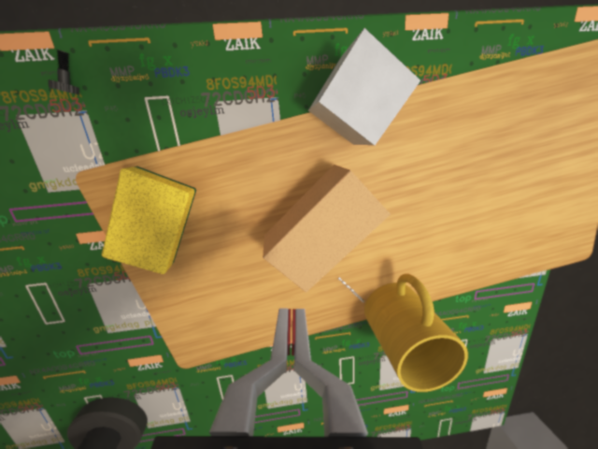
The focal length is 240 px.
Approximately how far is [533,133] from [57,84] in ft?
1.530

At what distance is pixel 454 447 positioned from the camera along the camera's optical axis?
1.784m

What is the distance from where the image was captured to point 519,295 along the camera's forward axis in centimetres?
34.8

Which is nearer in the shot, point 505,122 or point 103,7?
point 505,122

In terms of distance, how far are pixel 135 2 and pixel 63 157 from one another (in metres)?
0.921

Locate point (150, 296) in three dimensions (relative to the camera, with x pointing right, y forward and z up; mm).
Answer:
(-175, 286, -86)

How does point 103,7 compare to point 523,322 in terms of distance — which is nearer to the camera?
point 523,322

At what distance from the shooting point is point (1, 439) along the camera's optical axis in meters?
0.333

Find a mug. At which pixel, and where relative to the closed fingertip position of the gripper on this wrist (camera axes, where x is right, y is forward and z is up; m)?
(411, 329), offset (0.117, 0.125, -0.061)

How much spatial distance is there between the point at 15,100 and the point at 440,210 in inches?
17.16

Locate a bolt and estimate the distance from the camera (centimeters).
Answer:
[64, 75], 20.1 centimeters

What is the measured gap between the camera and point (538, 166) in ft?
0.934

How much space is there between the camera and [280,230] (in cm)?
23.8

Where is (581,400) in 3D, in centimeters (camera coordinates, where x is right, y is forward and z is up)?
(206.0, 176.3, -128.3)

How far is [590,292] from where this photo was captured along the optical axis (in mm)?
1425

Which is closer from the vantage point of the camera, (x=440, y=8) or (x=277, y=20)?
(x=277, y=20)

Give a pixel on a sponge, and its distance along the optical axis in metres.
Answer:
(148, 219), 0.230 metres

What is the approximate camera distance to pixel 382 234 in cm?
29.2

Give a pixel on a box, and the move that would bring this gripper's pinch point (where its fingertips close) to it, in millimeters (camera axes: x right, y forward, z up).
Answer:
(322,227), offset (25, 98, 42)

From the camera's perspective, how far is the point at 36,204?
0.242 m

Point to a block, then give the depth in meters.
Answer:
(363, 92), 0.186 meters

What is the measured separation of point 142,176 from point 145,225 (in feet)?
0.154
